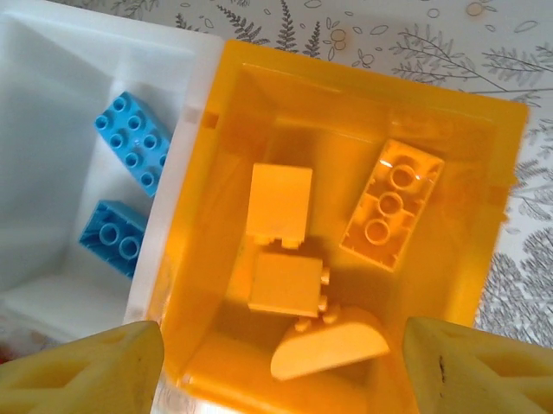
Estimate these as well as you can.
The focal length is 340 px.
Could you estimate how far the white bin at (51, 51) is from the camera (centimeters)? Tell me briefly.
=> 18.4 centimetres from the camera.
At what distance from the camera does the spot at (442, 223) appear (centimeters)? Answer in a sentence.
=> The spot at (442, 223) sits about 15.1 centimetres away.
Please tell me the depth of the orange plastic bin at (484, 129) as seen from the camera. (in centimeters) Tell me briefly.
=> Looks like 12.6 centimetres.
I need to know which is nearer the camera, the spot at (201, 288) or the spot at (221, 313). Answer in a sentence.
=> The spot at (201, 288) is nearer.
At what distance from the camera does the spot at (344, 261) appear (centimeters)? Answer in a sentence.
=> That's 20.3 centimetres.
